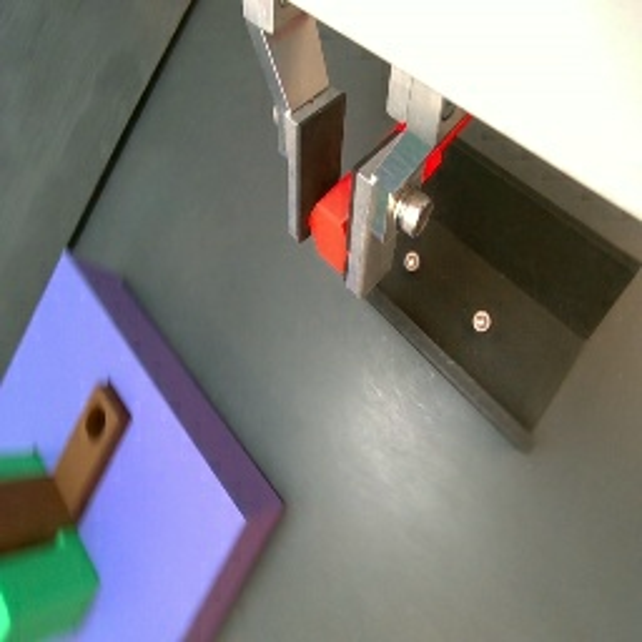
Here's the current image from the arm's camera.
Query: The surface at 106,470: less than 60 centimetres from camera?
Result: Yes
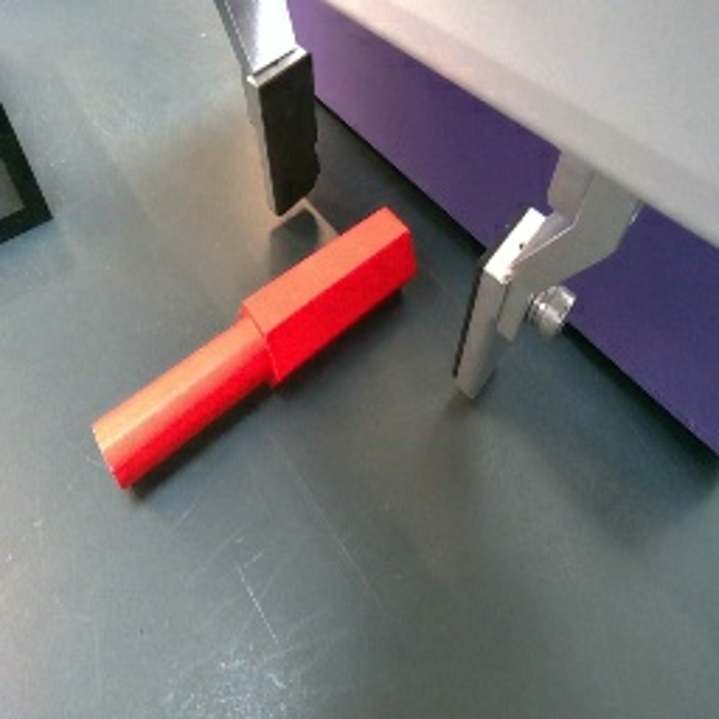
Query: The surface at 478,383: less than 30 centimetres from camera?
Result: Yes
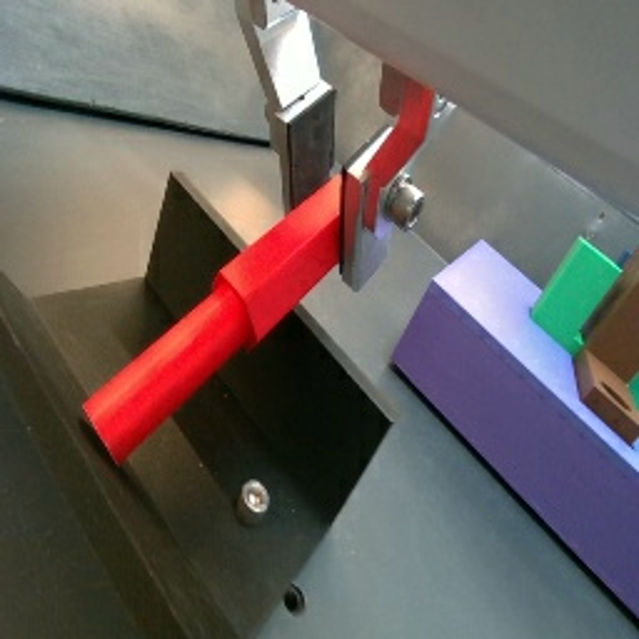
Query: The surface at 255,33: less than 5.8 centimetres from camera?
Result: No
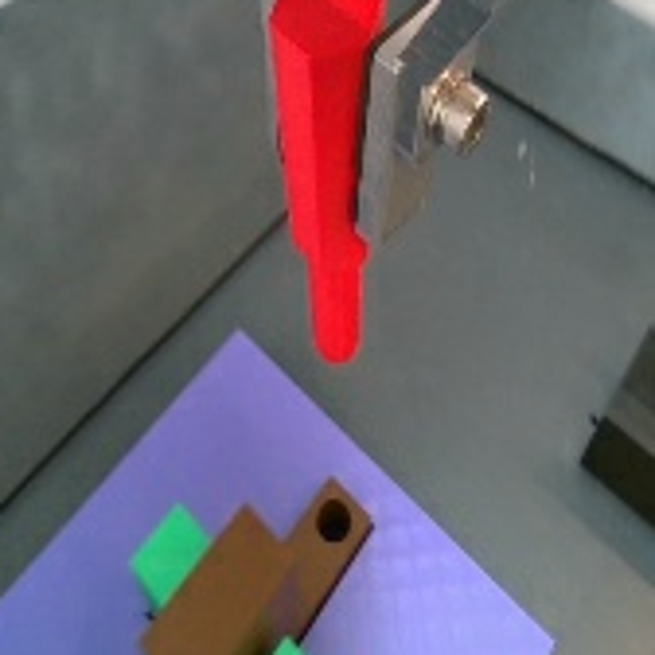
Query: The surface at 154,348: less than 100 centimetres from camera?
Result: Yes
